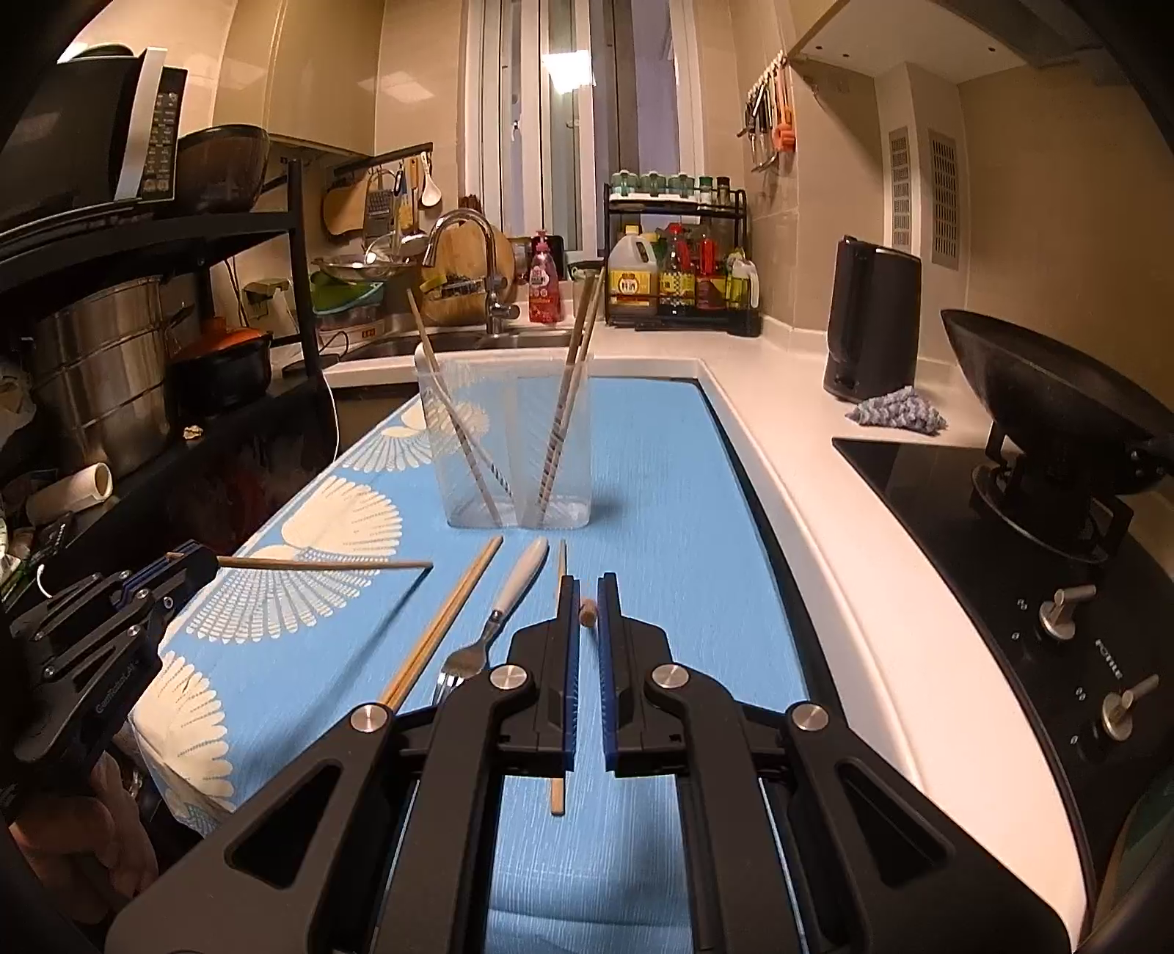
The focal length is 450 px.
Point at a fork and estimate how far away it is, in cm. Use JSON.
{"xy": [467, 660], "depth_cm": 25.9}
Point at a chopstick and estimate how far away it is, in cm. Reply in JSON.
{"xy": [401, 684], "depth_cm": 25.3}
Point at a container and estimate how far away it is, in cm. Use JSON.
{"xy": [503, 398], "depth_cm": 36.7}
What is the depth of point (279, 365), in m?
0.966
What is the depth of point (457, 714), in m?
0.068
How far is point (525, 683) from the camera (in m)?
0.077
